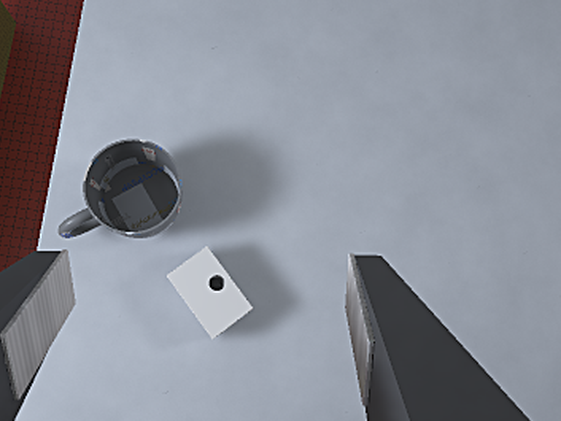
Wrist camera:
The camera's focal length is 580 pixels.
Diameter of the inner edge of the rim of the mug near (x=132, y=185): 7 cm
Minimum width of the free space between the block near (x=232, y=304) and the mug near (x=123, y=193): 3 cm
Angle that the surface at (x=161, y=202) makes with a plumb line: 90°
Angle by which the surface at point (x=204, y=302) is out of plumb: 90°
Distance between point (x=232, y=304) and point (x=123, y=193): 14 cm
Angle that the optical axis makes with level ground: 78°
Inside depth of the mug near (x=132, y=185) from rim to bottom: 6 cm
